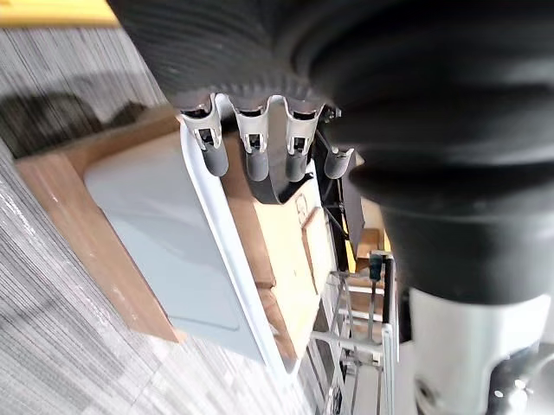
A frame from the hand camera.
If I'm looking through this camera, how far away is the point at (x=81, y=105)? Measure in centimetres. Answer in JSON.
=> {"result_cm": 59.8}
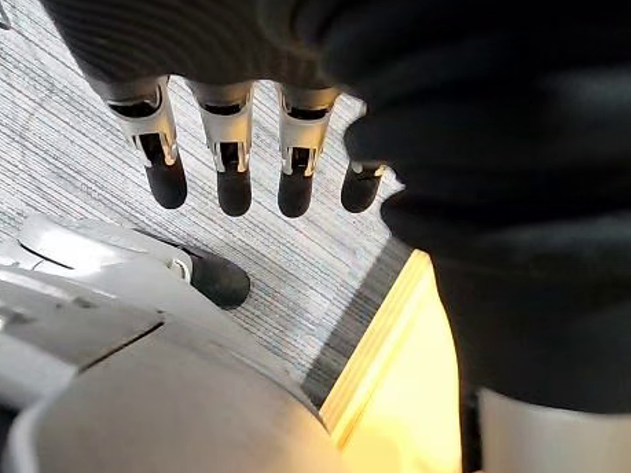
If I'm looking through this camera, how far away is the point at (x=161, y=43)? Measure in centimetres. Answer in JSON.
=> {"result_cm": 8.5}
